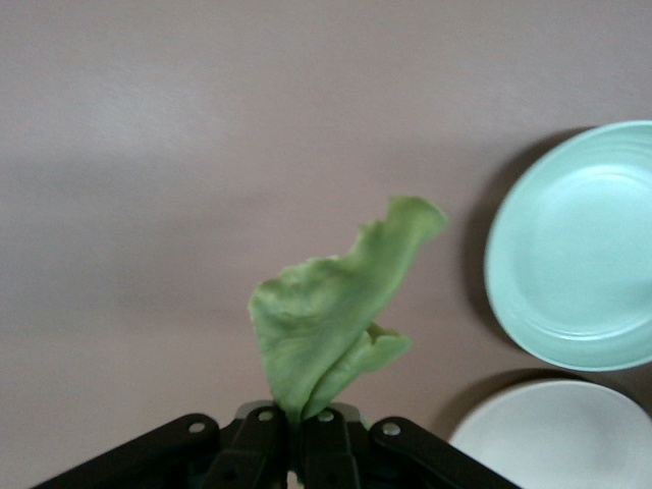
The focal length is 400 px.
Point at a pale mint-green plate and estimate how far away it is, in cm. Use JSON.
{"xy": [568, 257], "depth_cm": 31.6}
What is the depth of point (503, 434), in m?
0.368
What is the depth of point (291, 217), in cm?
31.9
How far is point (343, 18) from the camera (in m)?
0.279
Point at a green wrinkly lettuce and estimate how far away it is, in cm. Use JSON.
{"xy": [313, 315], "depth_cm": 11.9}
